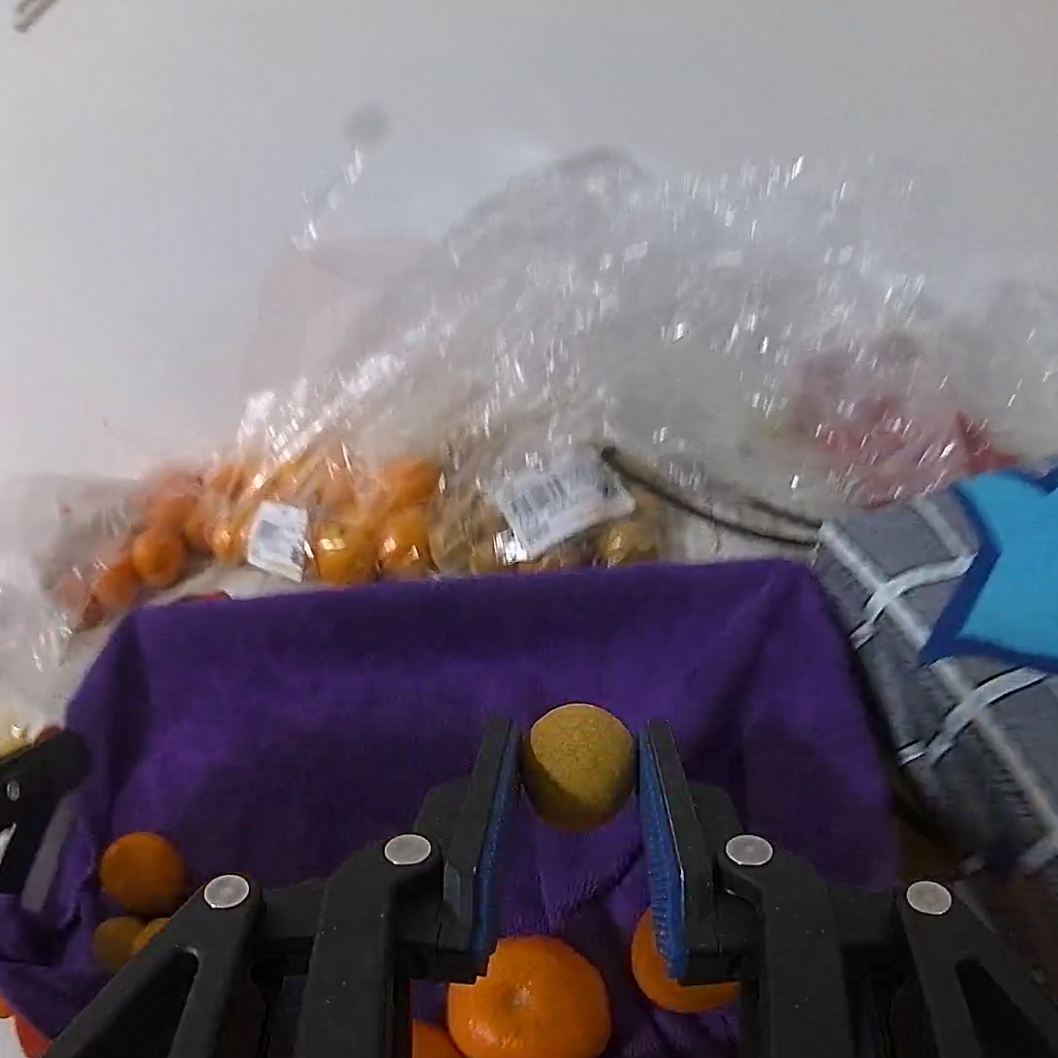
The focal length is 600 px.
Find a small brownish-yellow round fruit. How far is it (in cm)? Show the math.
Position in the image: (576, 763)
Edges: (522, 767), (635, 767)
Apparent size = 635 − 522 = 113 px
True size ≈ 2.0 cm
Distance from the camera = focal length × true size ÷ apparent size = 600 × 2.0 ÷ 113 = 10.6 cm
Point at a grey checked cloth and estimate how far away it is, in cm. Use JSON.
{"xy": [1051, 779], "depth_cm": 10.6}
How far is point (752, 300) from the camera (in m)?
0.268
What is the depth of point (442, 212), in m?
0.277
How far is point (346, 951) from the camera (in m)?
0.057
